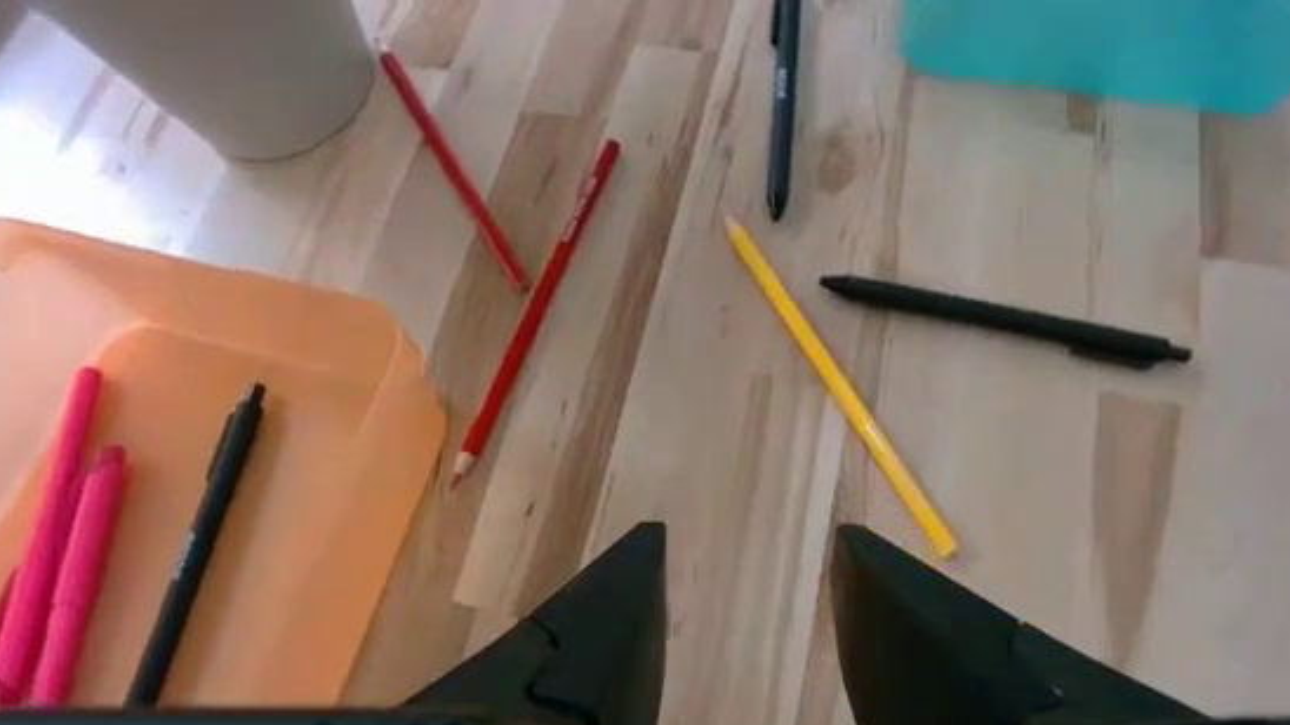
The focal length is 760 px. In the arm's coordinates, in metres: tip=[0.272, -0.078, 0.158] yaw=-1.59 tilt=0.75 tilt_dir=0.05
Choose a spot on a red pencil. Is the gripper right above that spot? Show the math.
Red pencil: pixel (589, 191)
Going straight down, the gripper lands at: (757, 673)
Offset right in the picture ≈ -0.067 m
Offset up in the picture ≈ 0.206 m
Picture right, in the arm's axes = (cos(yaw), sin(yaw)) = (cos(-1.59), sin(-1.59)) = (-0.019, -1.000)
Picture up, in the arm's axes = (-sin(yaw), cos(yaw)) = (1.000, -0.019)
Move = offset right · picture right + offset up · picture up = -0.067 · (-0.019, -1.000) + 0.206 · (1.000, -0.019) = (0.207, 0.063) m
Target = tip + move = (0.272, -0.078) + (0.207, 0.063) = (0.479, -0.015) m
Length of the move = √(0.207² + 0.063²) = 0.216 m
Lined up (within 0.02 m)? 0.216 ≥ 0.02, so no
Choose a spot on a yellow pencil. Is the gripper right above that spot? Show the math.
Yellow pencil: pixel (815, 351)
Going straight down, the gripper lands at: (757, 673)
Offset right in the picture ≈ 0.028 m
Offset up in the picture ≈ 0.124 m
Picture right, in the arm's axes = (cos(yaw), sin(yaw)) = (cos(-1.59), sin(-1.59)) = (-0.019, -1.000)
Picture up, in the arm's axes = (-sin(yaw), cos(yaw)) = (1.000, -0.019)
Move = offset right · picture right + offset up · picture up = 0.028 · (-0.019, -1.000) + 0.124 · (1.000, -0.019) = (0.123, -0.030) m
Target = tip + move = (0.272, -0.078) + (0.123, -0.030) = (0.395, -0.108) m
Length of the move = √(0.123² + (-0.030)²) = 0.127 m
Lined up (within 0.02 m)? 0.127 ≥ 0.02, so no
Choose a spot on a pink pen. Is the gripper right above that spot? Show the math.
Pink pen: pixel (83, 563)
Going straight down, the gripper lands at: (757, 673)
Offset right in the picture ≈ -0.257 m
Offset up in the picture ≈ 0.040 m
Picture right, in the arm's axes = (cos(yaw), sin(yaw)) = (cos(-1.59), sin(-1.59)) = (-0.019, -1.000)
Picture up, in the arm's axes = (-sin(yaw), cos(yaw)) = (1.000, -0.019)
Move = offset right · picture right + offset up · picture up = -0.257 · (-0.019, -1.000) + 0.040 · (1.000, -0.019) = (0.045, 0.256) m
Target = tip + move = (0.272, -0.078) + (0.045, 0.256) = (0.317, 0.178) m
Length of the move = √(0.045² + 0.256²) = 0.260 m
Lined up (within 0.02 m)? 0.260 ≥ 0.02, so no
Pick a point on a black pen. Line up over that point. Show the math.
Black pen: pixel (1114, 344)
Going straight down, the gripper lands at: (757, 673)
Offset right in the picture ≈ 0.144 m
Offset up in the picture ≈ 0.120 m
Picture right, in the arm's axes = (cos(yaw), sin(yaw)) = (cos(-1.59), sin(-1.59)) = (-0.019, -1.000)
Picture up, in the arm's axes = (-sin(yaw), cos(yaw)) = (1.000, -0.019)
Move = offset right · picture right + offset up · picture up = 0.144 · (-0.019, -1.000) + 0.120 · (1.000, -0.019) = (0.117, -0.146) m
Target = tip + move = (0.272, -0.078) + (0.117, -0.146) = (0.389, -0.224) m
Length of the move = √(0.117² + (-0.146)²) = 0.187 m
Lined up already (within 0.02 m)? 0.187 ≥ 0.02, so no
